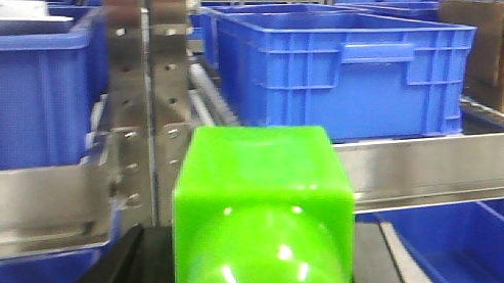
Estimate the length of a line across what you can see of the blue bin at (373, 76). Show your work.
Actual size ~ 40.1 cm
Endpoints: (222, 76), (463, 76)
Size in pixels = 463 - 222 = 241 px
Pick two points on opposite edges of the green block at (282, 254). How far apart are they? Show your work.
Actual size ~ 3.1 cm
Endpoints: (175, 254), (352, 254)
Size in pixels = 352 - 175 = 177 px
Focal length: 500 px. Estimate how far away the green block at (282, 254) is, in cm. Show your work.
Depth = focal length * actual size / size in pixels = 500 * 3.1 / 177 = 8.8 cm
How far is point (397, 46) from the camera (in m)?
0.703
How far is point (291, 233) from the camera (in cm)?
8.4
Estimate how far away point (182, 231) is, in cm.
9.0
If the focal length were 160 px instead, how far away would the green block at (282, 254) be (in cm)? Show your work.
Depth = focal length * actual size / size in pixels = 160 * 3.1 / 177 = 2.8 cm
